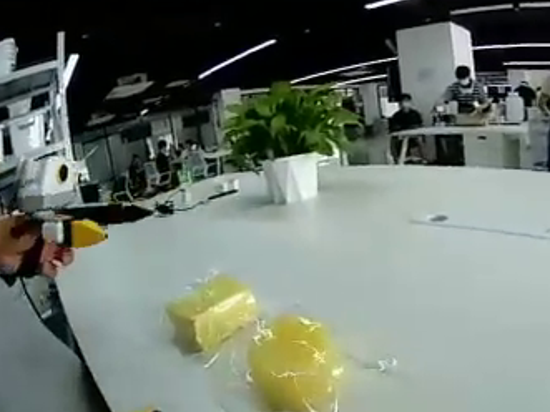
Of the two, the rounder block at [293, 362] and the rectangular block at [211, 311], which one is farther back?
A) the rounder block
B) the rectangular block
B
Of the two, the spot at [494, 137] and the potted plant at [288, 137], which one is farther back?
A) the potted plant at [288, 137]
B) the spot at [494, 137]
B
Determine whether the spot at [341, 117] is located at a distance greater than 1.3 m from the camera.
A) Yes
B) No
B
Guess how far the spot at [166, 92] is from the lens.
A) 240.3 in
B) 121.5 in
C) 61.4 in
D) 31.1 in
A
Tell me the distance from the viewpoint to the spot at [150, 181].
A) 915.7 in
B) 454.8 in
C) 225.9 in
C
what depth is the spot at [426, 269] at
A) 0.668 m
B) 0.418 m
B
